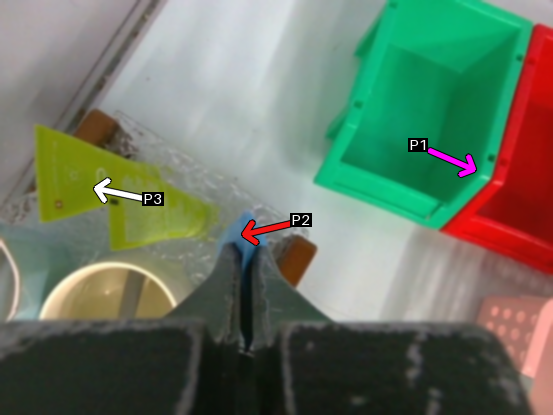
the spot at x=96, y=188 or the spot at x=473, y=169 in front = the spot at x=96, y=188
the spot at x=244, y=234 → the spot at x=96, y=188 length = 119 millimetres
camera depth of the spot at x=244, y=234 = 132 millimetres
